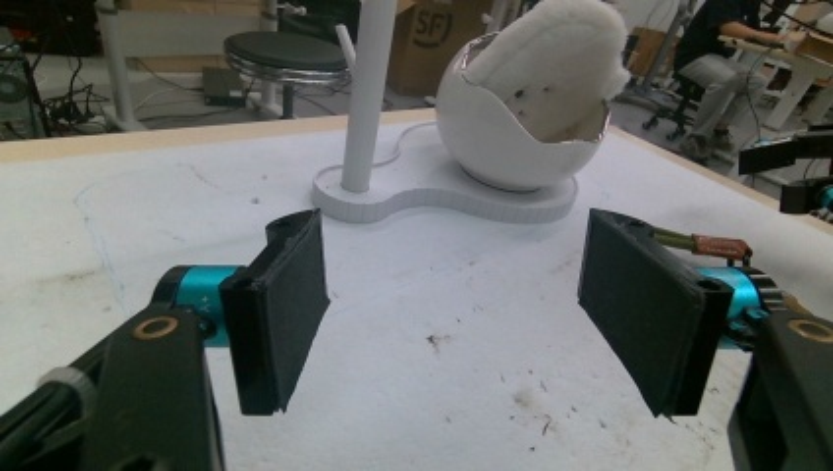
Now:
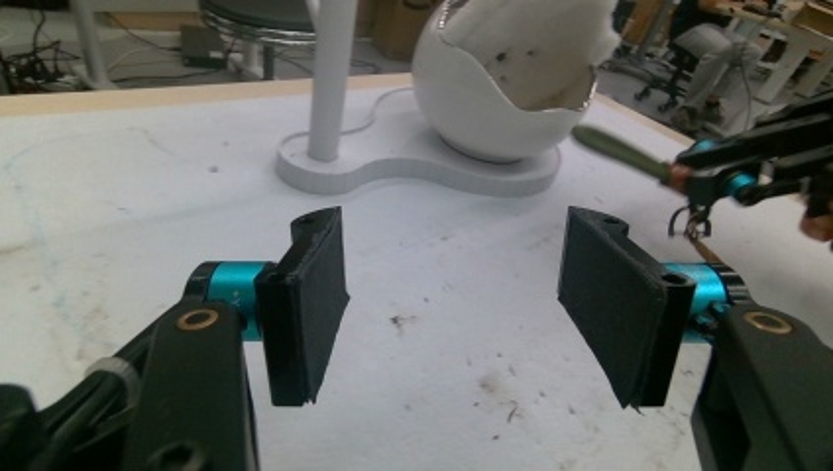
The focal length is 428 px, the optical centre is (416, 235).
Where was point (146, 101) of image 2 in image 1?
[191, 139]
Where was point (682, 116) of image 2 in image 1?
[691, 144]
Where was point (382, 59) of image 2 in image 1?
[394, 95]
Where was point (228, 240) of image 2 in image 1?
hidden
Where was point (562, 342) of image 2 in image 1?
[590, 360]
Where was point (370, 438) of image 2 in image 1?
[415, 448]
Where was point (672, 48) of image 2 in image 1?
[678, 78]
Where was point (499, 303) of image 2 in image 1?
[527, 323]
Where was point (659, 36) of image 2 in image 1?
[663, 67]
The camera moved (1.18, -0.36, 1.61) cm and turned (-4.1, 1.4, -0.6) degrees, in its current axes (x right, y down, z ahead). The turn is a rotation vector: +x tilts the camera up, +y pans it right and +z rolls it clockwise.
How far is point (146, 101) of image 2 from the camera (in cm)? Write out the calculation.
In image 1: (191, 139)
Lens distortion: small
Without the rotation = (191, 139) rotated by (4.1, -1.4, 0.6) degrees = (174, 102)
Shift in x = 174 - 146 = 28 px
Pixels from centre = 174 - 416 = -242 px
Depth = (focal length · move right - pixels from centre · move ahead) / shift = (428 · 1.18 - (-242) · 1.61) / 28 = (505.04 - (-389.62)) / 28 = 894.66 / 28 = 32.0 cm
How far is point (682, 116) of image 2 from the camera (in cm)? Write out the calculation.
In image 1: (691, 144)
Lens distortion: small
Without the rotation = (691, 144) rotated by (4.1, -1.4, 0.6) degrees = (682, 116)
Shift in x = 682 - 682 = 0 px, too small to triangulate
Depth by eye ≈ 311.7 cm
